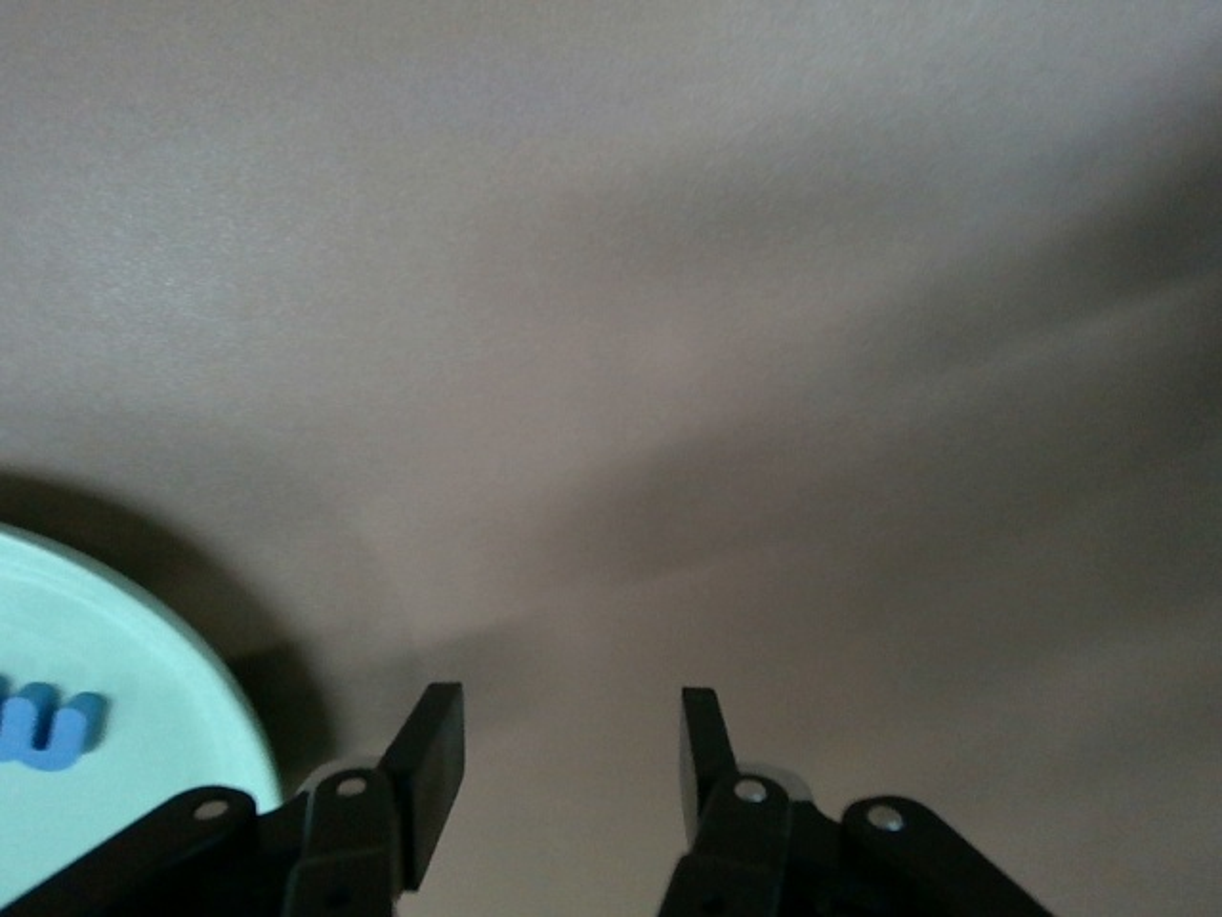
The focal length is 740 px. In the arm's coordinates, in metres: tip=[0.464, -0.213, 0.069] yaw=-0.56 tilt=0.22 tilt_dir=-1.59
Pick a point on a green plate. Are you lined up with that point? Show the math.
Green plate: at (83, 631)
Where the gripper would land: (557, 595)
Gap right in the image: about -0.141 m
Gap up in the image: about 0.001 m
Image right, in the arm's axes = (cos(yaw), sin(yaw)) = (cos(-0.56), sin(-0.56)) = (0.847, -0.531)
Image up, in the arm's axes = (-sin(yaw), cos(yaw)) = (0.531, 0.847)
Move = gap right * image right + gap up * image up = -0.141 * (0.847, -0.531) + 0.001 * (0.531, 0.847) = (-0.119, 0.076) m
Goal = tip + move = (0.464, -0.213) + (-0.119, 0.076) = (0.345, -0.137) m
Distance to move = sqrt((-0.119)^2 + 0.076^2) = 0.141 m
Lined up (within 0.02 m)? 0.141 >= 0.02, so no
